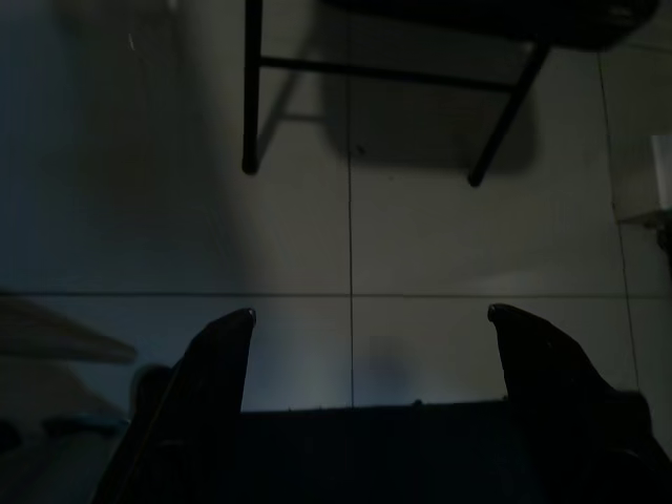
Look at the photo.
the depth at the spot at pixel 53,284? ~0.616 meters
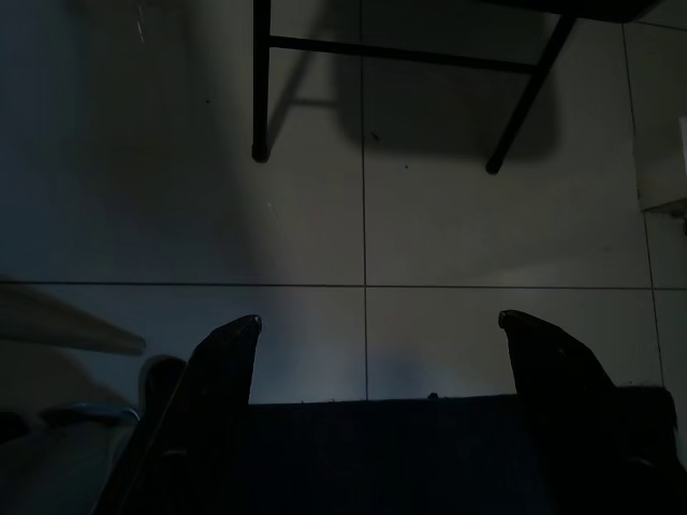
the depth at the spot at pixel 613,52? ~0.928 meters
